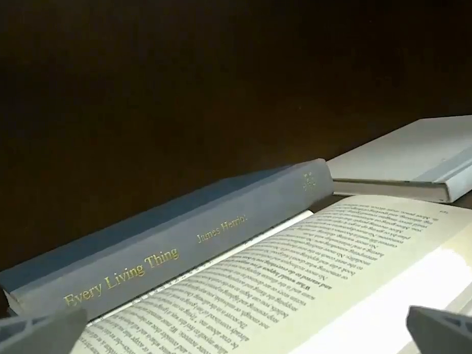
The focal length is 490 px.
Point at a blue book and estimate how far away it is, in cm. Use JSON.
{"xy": [138, 254], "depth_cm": 30.8}
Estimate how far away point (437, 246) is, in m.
0.243
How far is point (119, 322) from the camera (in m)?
0.231
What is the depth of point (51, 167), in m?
0.429
